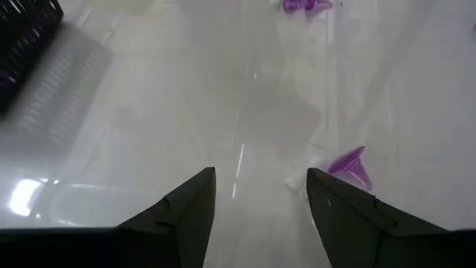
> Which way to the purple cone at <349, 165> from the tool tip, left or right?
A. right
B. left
A.
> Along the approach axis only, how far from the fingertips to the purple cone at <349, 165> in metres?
0.024 metres
